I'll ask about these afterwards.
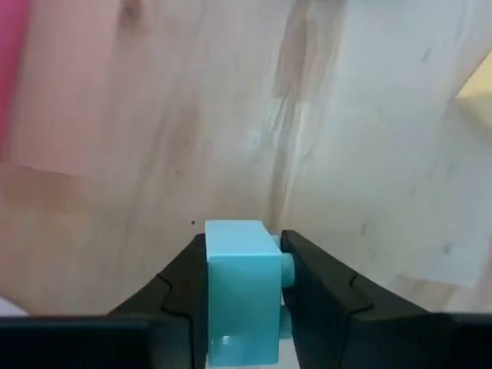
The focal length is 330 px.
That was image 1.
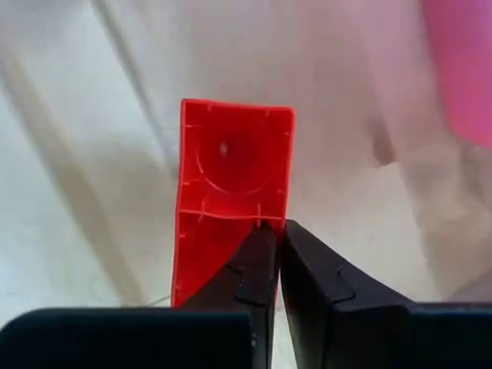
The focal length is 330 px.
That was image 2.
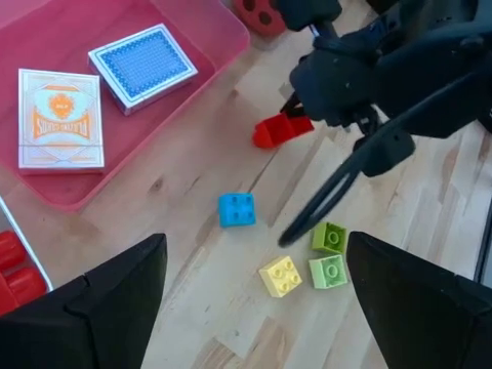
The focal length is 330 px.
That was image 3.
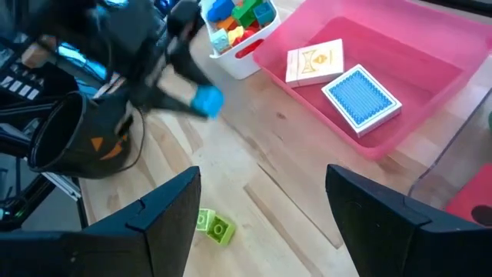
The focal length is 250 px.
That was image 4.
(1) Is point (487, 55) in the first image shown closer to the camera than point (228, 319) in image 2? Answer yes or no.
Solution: No.
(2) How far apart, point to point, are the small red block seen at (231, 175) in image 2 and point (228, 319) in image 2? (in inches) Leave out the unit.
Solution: 2.7
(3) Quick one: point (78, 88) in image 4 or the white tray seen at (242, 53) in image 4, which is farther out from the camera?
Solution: point (78, 88) in image 4
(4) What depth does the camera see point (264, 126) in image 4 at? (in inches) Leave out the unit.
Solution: 16.9
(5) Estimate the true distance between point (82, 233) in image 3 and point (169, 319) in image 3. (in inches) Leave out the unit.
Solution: 4.4
